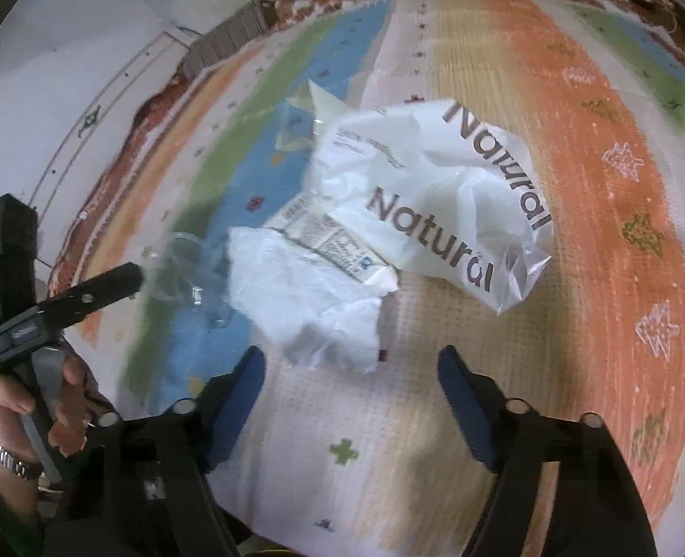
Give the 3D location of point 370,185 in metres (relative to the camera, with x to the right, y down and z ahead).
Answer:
(0.014, -0.047, 0.141)

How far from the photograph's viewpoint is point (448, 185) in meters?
0.133

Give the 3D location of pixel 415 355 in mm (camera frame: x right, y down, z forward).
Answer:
(40, 42, 152)

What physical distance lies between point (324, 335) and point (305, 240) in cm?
6.7

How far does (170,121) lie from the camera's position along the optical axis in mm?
593

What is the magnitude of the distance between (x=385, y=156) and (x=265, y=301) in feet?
0.350

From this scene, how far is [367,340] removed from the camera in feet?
0.450

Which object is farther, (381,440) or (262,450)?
(262,450)

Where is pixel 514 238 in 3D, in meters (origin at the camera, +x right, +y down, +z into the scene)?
(0.090, -0.021, 0.131)

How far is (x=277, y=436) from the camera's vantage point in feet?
0.533

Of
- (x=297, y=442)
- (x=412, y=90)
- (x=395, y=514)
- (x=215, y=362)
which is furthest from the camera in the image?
(x=412, y=90)

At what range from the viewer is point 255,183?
0.918ft

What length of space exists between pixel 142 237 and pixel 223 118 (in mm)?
239

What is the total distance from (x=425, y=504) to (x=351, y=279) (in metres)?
0.133

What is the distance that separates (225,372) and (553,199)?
0.880 ft

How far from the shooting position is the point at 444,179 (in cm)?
13.2

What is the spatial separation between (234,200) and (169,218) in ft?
0.445

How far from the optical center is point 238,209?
27.3 centimetres

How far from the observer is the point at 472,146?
0.112m

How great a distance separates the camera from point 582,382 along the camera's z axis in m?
0.108

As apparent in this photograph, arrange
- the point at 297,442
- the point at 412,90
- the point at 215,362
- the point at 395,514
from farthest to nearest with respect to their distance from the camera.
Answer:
the point at 412,90, the point at 215,362, the point at 297,442, the point at 395,514

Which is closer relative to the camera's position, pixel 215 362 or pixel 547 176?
pixel 547 176

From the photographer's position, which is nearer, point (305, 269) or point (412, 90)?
point (305, 269)
